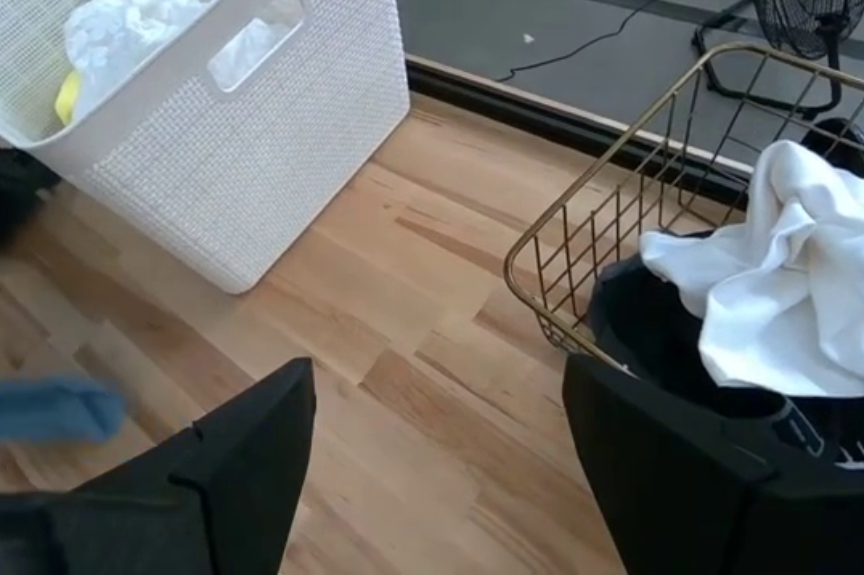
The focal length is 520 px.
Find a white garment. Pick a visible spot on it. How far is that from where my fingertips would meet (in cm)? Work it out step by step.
Where the fingertips would meet: pixel (449, 374), depth ≈ 10.9 cm
White garment: pixel (790, 280), depth ≈ 25.5 cm
Ahead = object depth - fingertip depth = 25.5 - 10.9 = 14.6 cm
Right of the fingertips ≈ 18.4 cm
Down from the fingertips ≈ -2.1 cm
Distance = √(ahead² + right² + down²) = √(14.6² + 18.4² + (-2.1)²) = 23.6 cm
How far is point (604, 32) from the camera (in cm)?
169.5
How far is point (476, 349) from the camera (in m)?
0.388
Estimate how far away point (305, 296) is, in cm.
44.6
